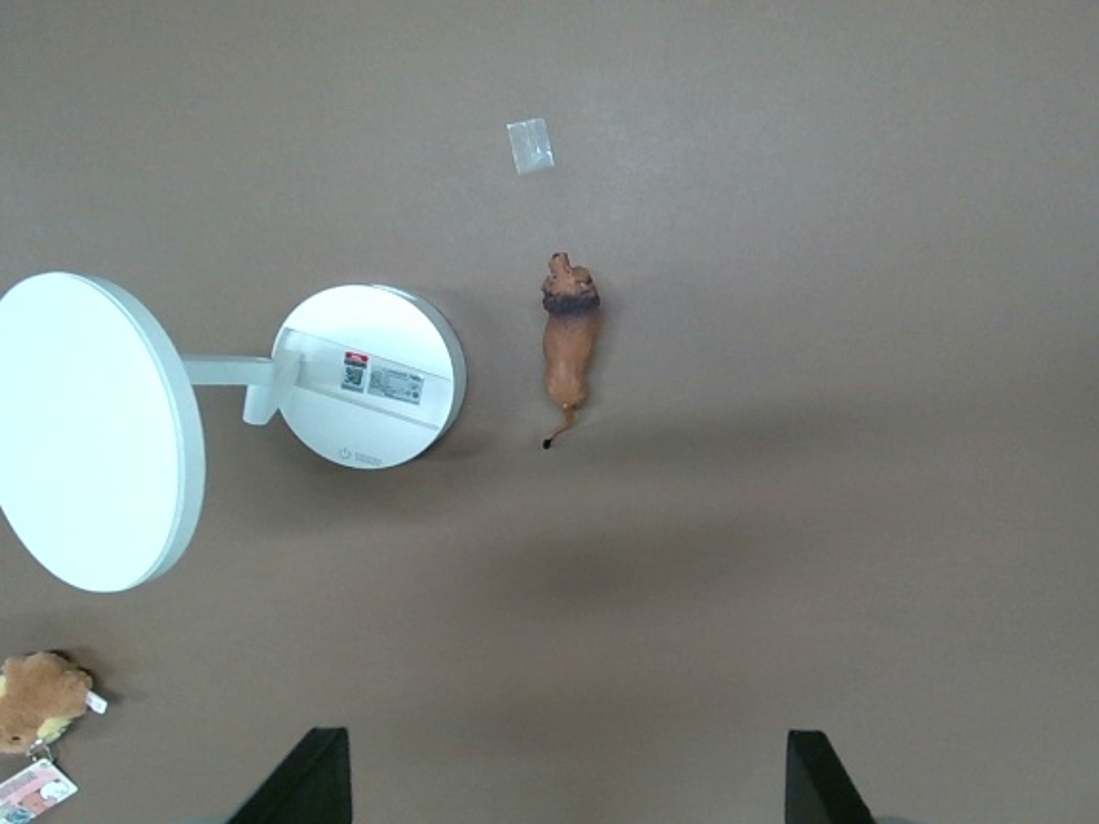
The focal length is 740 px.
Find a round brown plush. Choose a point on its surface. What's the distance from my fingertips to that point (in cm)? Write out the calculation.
Where the fingertips would meet: at (571, 747), depth ~ 16.4 cm
Round brown plush: at (39, 698), depth ~ 53.2 cm
Forward = object depth - fingertip depth = 53.2 - 16.4 = 36.8 cm
Right of the fingertips ~ -40.9 cm
Down from the fingertips ~ 10.6 cm
Total distance = sqrt(forward**2 + right**2 + down**2) = sqrt(36.8**2 + (-40.9)**2 + 10.6**2) = 56.0 cm
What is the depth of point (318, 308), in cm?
46.0
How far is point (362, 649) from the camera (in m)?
0.553
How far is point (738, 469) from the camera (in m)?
0.518
